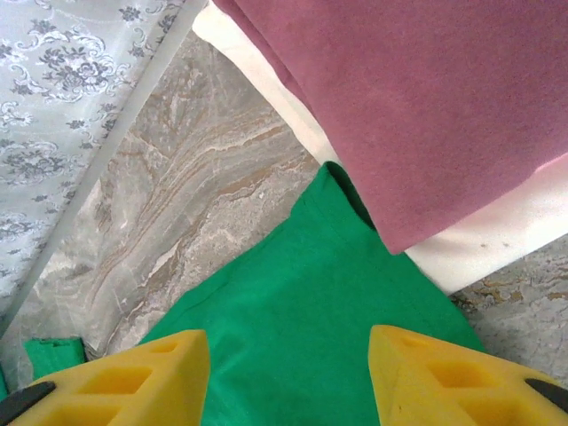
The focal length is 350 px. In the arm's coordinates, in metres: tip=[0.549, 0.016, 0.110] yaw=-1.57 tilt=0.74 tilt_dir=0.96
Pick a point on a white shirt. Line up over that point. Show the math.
White shirt: at (496, 240)
Where the gripper would land: (395, 282)
Gap right in the image ~ 0.040 m
Gap up in the image ~ 0.022 m
Image right, in the arm's axes = (cos(yaw), sin(yaw)) = (cos(-1.57), sin(-1.57)) = (0.001, -1.000)
Image up, in the arm's axes = (-sin(yaw), cos(yaw)) = (1.000, 0.001)
Move = gap right * image right + gap up * image up = 0.040 * (0.001, -1.000) + 0.022 * (1.000, 0.001) = (0.022, -0.040) m
Goal = tip + move = (0.549, 0.016) + (0.022, -0.040) = (0.571, -0.024) m
Distance to move = sqrt(0.022**2 + (-0.040)**2) = 0.046 m
Lined up already (within 0.02 m)? 0.046 >= 0.02, so no
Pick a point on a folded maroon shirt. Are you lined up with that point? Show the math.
Folded maroon shirt: at (443, 106)
Where the gripper would land: (395, 282)
Gap right in the image ~ 0.029 m
Gap up in the image ~ 0.067 m
Image right, in the arm's axes = (cos(yaw), sin(yaw)) = (cos(-1.57), sin(-1.57)) = (0.001, -1.000)
Image up, in the arm's axes = (-sin(yaw), cos(yaw)) = (1.000, 0.001)
Move = gap right * image right + gap up * image up = 0.029 * (0.001, -1.000) + 0.067 * (1.000, 0.001) = (0.067, -0.029) m
Goal = tip + move = (0.549, 0.016) + (0.067, -0.029) = (0.616, -0.013) m
Distance to move = sqrt(0.067**2 + (-0.029)**2) = 0.073 m
Lined up (within 0.02 m)? 0.073 >= 0.02, so no
